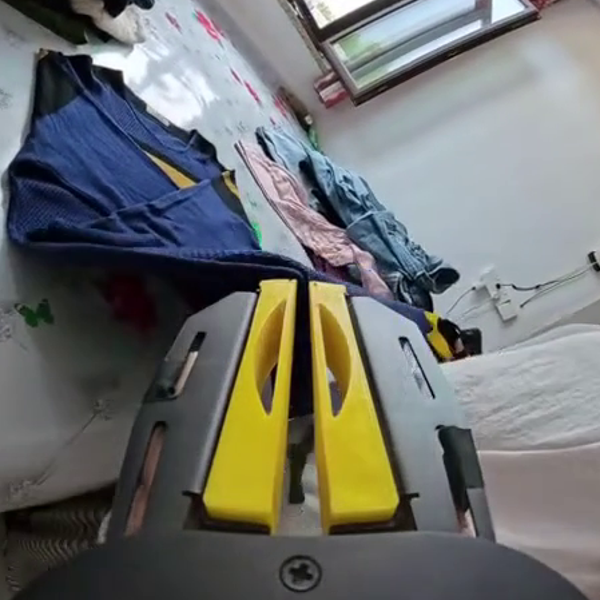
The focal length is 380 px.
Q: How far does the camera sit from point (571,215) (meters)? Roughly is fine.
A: Looks like 2.11 meters.
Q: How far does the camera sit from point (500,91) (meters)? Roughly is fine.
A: Looks like 2.33 meters.
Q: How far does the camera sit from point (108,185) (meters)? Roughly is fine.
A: Looks like 0.49 meters.
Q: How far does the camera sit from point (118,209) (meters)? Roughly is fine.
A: Looks like 0.50 meters.
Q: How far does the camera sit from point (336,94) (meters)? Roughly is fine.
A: Looks like 2.72 meters.
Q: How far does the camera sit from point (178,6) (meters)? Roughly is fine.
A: Looks like 1.29 meters.
